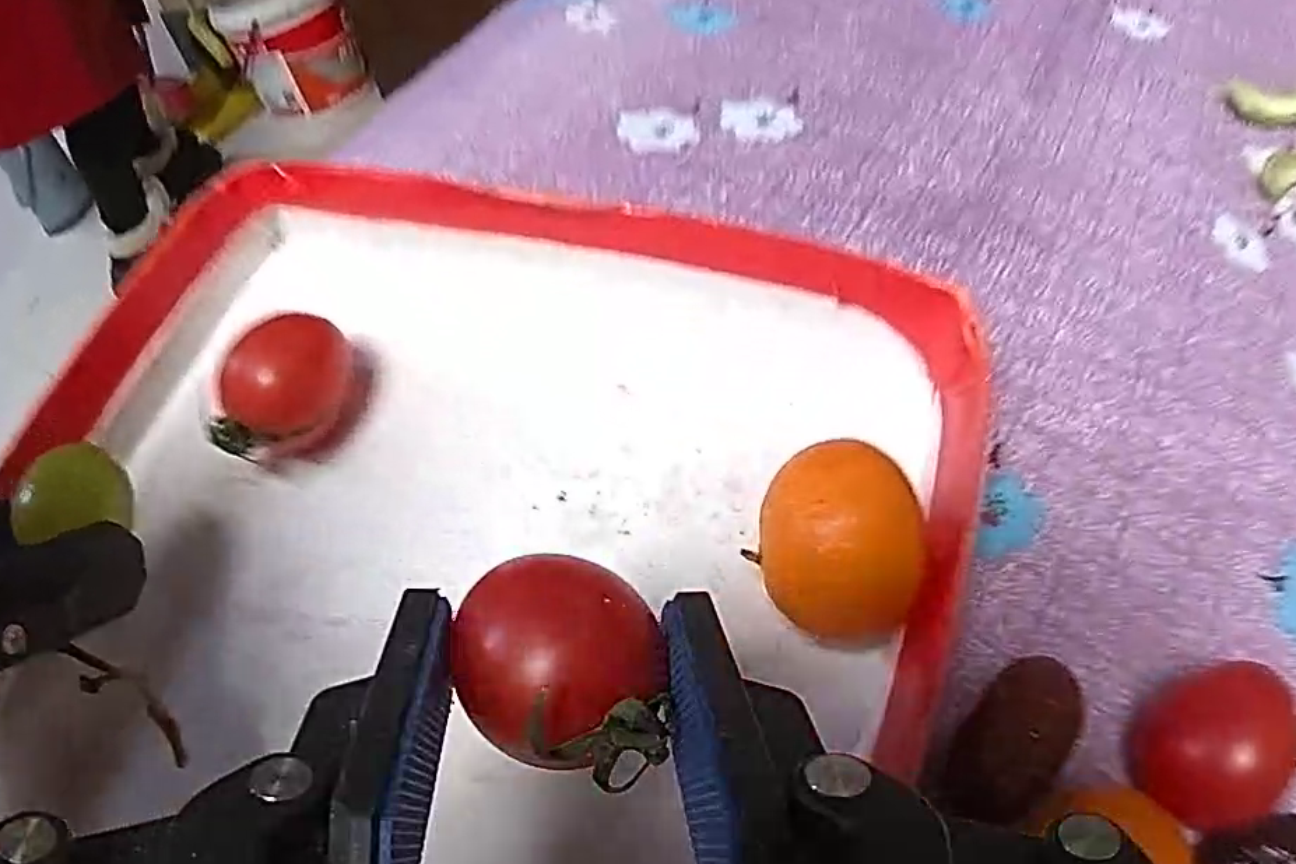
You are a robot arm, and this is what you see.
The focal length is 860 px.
Query: Is it wrong to say the orange @ 845,536 isn't to the left of the green grape @ 73,490?
Result: no
Query: When the green grape @ 73,490 and the red tomato @ 288,376 are slid together sideways, which edge of the green grape @ 73,490 makes contact, left or right?
Result: right
